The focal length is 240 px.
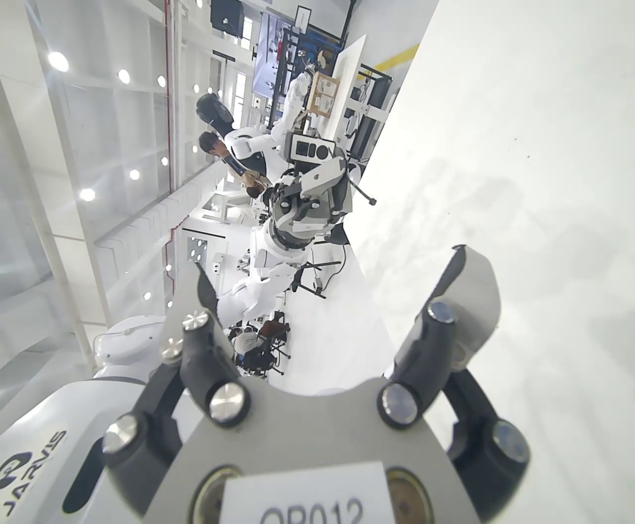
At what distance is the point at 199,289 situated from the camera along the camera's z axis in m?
0.096

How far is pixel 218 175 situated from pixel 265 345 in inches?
181.14

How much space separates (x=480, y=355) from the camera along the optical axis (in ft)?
0.692

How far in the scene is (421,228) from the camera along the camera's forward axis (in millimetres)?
330

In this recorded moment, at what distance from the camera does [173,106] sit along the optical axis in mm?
4595

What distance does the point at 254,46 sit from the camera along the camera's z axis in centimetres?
469.5

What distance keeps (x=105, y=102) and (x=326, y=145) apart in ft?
17.056

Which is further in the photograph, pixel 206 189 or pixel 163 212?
pixel 206 189

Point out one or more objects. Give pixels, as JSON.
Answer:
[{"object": "tie", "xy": [362, 191]}]

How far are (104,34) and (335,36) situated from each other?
12.421ft

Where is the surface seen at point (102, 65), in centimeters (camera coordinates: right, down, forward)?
(-334.6, -280.9, 330.1)

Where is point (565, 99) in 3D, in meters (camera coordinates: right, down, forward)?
(0.207, -0.129, 0.190)

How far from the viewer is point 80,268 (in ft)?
11.571

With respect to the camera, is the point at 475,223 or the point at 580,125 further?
the point at 475,223

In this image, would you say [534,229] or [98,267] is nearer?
[534,229]

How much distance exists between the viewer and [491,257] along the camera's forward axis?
22.2 cm

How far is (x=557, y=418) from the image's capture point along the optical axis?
15.3 cm

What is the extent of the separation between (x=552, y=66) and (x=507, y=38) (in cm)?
9.3
